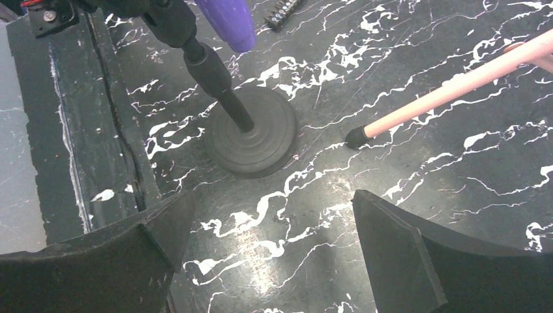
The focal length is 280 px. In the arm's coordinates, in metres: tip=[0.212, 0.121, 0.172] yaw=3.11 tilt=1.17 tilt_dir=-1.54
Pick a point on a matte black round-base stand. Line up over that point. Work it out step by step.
Matte black round-base stand: at (252, 127)
Where the gripper would land: (293, 219)
Gap right in the image ≈ -0.044 m
Gap up in the image ≈ 0.106 m
Image right, in the arm's axes = (cos(yaw), sin(yaw)) = (cos(3.11), sin(3.11)) = (-1.000, 0.032)
Image up, in the arm's axes = (-sin(yaw), cos(yaw)) = (-0.032, -1.000)
Move = gap right · image right + gap up · image up = -0.044 · (-1.000, 0.032) + 0.106 · (-0.032, -1.000) = (0.041, -0.107) m
New position = tip + move = (0.212, 0.121) + (0.041, -0.107) = (0.253, 0.014) m
Distance to move = √(0.041² + (-0.107)²) = 0.115 m
Lined up to begin with (within 0.02 m)? 0.115 ≥ 0.02, so no
